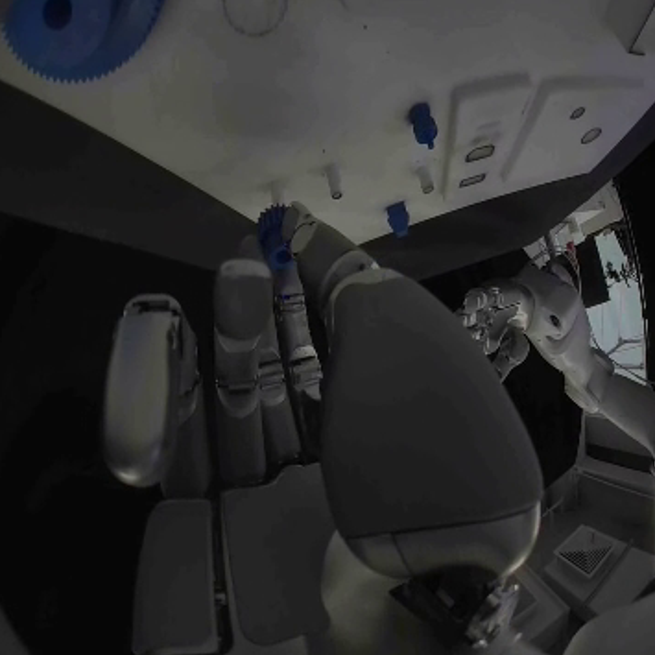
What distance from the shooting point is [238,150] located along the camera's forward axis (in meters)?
0.122

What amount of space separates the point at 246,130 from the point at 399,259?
0.338 meters

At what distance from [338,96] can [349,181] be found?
0.075 meters

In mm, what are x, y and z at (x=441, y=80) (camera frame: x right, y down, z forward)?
(59, -105, 97)

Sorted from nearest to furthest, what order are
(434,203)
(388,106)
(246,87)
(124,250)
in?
(246,87) < (388,106) < (124,250) < (434,203)

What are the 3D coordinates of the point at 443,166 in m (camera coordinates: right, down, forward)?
(0.093, -0.104, 0.171)

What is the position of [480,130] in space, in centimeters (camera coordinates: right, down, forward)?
(9.9, -10.4, 12.3)

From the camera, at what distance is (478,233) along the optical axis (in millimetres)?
354

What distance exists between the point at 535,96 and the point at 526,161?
8.0cm

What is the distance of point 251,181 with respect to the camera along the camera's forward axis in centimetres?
15.0

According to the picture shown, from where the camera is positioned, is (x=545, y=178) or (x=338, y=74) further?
(x=545, y=178)

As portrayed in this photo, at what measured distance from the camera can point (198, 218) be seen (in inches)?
6.72

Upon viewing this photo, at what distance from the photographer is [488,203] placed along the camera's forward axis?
0.824 feet

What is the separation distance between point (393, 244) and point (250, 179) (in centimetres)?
23.3

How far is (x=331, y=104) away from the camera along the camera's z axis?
4.23 inches

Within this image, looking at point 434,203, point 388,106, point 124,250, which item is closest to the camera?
point 388,106

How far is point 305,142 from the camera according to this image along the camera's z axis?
13.0cm

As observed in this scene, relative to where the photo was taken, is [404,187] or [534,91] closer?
[534,91]

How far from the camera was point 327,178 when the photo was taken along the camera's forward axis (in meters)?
0.159

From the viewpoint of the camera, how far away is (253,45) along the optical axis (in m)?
0.070

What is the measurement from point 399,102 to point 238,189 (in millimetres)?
110

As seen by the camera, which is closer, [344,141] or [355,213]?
[344,141]

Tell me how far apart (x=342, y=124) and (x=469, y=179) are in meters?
0.132
